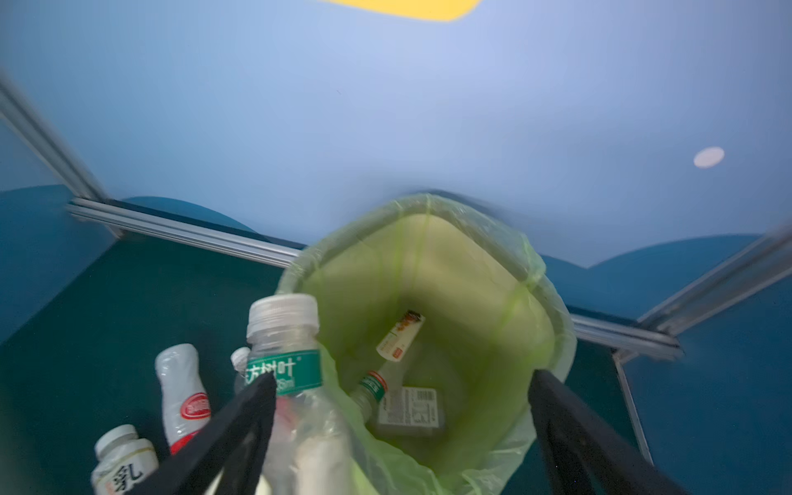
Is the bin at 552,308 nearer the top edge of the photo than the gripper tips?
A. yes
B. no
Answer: A.
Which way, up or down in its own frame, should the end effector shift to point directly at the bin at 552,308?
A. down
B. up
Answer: A.
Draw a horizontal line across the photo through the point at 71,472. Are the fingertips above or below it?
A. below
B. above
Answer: B.
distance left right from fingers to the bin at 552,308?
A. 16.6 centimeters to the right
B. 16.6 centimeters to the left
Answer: A.
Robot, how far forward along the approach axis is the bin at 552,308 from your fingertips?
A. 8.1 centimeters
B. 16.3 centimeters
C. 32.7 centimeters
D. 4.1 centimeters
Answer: B.
